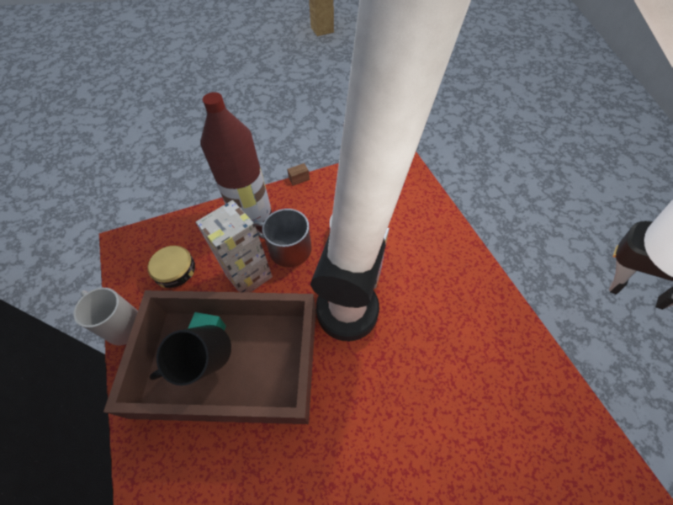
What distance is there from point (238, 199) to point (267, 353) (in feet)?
0.95

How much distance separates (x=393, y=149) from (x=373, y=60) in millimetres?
75

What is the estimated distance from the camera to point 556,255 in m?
1.85

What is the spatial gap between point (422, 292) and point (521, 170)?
6.001ft

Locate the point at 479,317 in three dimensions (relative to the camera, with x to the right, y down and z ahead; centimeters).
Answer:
(27.3, 12.4, 68.7)

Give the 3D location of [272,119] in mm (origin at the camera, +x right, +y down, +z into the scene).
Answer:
(-437, -906, 2453)

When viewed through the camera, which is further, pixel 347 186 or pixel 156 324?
pixel 156 324

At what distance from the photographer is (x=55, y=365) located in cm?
97.6

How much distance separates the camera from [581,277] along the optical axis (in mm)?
1787

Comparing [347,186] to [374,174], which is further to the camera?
[347,186]

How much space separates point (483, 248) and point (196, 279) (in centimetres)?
60.3

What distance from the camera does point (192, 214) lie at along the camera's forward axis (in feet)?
2.72

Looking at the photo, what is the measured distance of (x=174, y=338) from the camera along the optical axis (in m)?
0.56

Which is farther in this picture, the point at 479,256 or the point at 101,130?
the point at 101,130

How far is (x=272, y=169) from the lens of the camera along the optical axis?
7.225 feet

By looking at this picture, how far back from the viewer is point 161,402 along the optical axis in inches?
24.03

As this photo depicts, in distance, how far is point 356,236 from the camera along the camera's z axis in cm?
41.4

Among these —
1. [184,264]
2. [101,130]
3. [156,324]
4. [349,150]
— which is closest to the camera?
[349,150]

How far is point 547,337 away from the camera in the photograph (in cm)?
66.5

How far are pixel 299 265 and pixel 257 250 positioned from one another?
0.13 m

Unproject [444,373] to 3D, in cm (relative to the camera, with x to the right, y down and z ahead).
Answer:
(19.0, 21.2, 63.3)

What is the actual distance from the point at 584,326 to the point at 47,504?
1.98 meters

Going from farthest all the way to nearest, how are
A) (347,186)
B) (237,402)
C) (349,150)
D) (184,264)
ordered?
1. (184,264)
2. (237,402)
3. (347,186)
4. (349,150)
